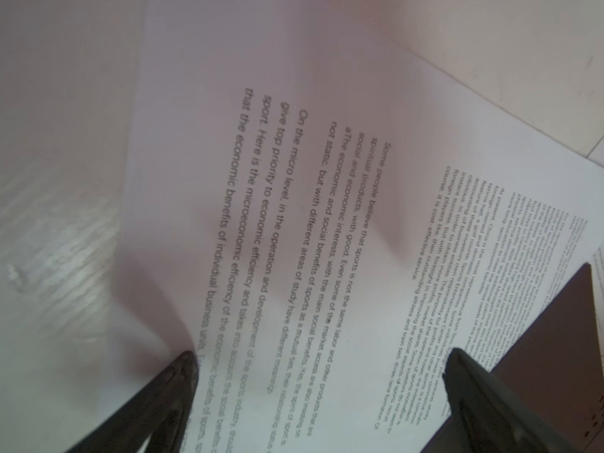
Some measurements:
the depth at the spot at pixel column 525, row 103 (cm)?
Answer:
approx. 12.4 centimeters
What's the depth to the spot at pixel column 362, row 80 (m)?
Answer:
approx. 0.095 meters
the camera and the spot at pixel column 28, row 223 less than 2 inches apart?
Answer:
no
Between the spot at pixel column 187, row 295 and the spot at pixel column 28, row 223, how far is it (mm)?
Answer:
approx. 46 millimeters
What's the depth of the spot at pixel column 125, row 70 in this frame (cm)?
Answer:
approx. 7.4 centimeters
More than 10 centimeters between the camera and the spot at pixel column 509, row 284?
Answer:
yes
